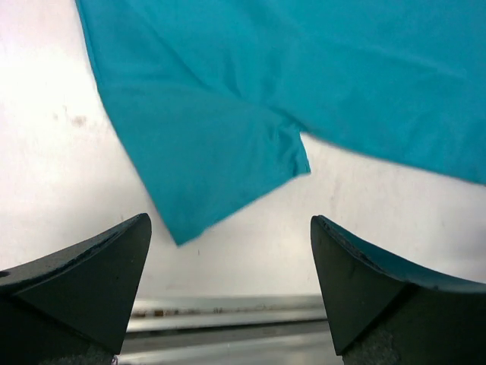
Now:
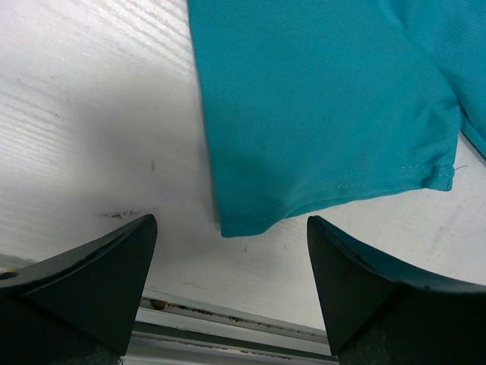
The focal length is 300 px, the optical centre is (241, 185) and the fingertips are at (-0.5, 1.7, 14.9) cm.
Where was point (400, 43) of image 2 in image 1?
[239, 103]
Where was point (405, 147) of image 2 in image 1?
[273, 157]
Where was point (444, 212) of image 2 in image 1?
[328, 186]
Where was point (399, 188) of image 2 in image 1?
[281, 181]
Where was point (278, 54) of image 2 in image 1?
[172, 133]
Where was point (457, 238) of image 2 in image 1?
[348, 201]
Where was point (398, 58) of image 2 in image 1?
[242, 111]
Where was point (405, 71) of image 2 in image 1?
[250, 116]
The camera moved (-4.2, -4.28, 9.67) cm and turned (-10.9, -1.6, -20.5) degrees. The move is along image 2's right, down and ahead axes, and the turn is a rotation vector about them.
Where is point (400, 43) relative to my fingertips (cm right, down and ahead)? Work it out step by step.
Match in image 1: (239, 103)
Lens distortion: small
Corrected for the turn = (239, 103) rotated by (10.9, 1.6, 20.5) degrees = (289, 45)
Disparity in x = 289 − 400 = -111 px
Pixels from centre = 289 − 241 = 48 px
Depth = (focal length × move right − pixels from centre × move ahead) / disparity = (300 × (-4.2) − 48 × 9.67) / (-111) = (-1260 − 464.16) / (-111) = -1724.16 / (-111) = 15.5 cm
Right of the camera ≈ 8.4 cm
Down from the camera ≈ -7.5 cm
Offset = (right, down, depth) − fingertips = (8.4, -7.5, 15.5) − (-0.5, 1.7, 14.9) = (8.9, -9.2, 0.6) cm
Between the fingers? no
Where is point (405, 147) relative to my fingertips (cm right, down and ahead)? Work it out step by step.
Match in image 1: (273, 157)
Lens distortion: small
Corrected for the turn = (273, 157) rotated by (10.9, 1.6, 20.5) degrees = (301, 114)
Disparity in x = 301 − 405 = -104 px
Pixels from centre = 301 − 241 = 60 px
Depth = (focal length × move right − pixels from centre × move ahead) / disparity = (300 × (-4.2) − 60 × 9.67) / (-104) = (-1260 − 580.2) / (-104) = -1840.2 / (-104) = 17.7 cm
Right of the camera = (x − centre x) × depth / focal length = (405 − 241) × 17.7 / 300 = 9.7 cm
Down from the camera = (y − centre y) × depth / focal length = (147 − 185) × 17.7 / 300 = -2.2 cm
Offset = (right, down, depth) − fingertips = (9.7, -2.2, 17.7) − (-0.5, 1.7, 14.9) = (10.2, -3.9, 2.8) cm
Between the fingers? no
